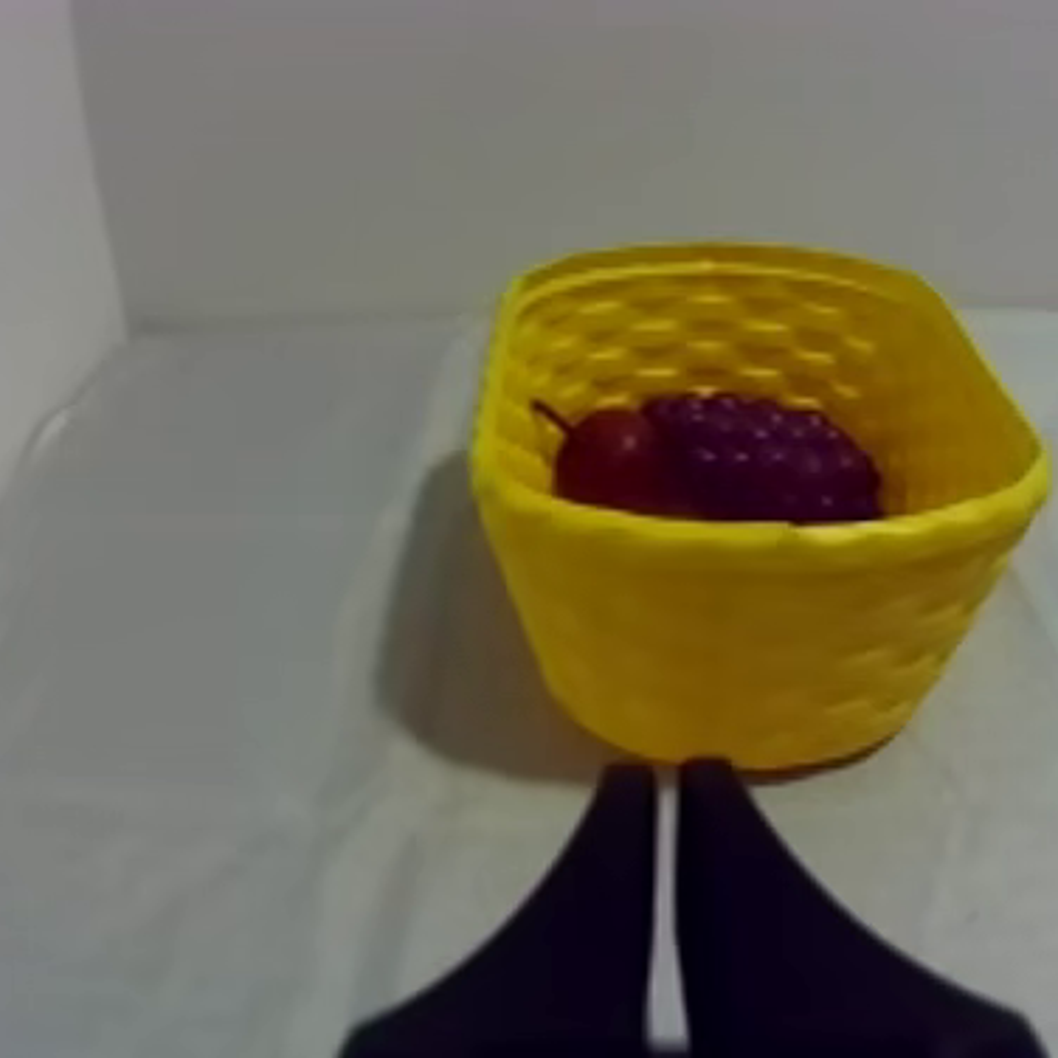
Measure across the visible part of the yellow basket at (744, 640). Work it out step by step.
Real size ≈ 17.3 cm
Opposite edges: (479, 506), (1036, 506)
Size in the image = 1036 - 479 = 557 px
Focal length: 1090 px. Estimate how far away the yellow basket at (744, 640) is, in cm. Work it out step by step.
Distance from the camera = focal length × real size / size in the image = 1090 × 17.3 / 557 = 33.9 cm
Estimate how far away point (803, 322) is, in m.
0.509
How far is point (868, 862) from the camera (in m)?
0.344
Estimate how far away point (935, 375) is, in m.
0.442
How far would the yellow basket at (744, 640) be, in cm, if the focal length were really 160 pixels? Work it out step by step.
Distance from the camera = focal length × real size / size in the image = 160 × 17.3 / 557 = 5.0 cm
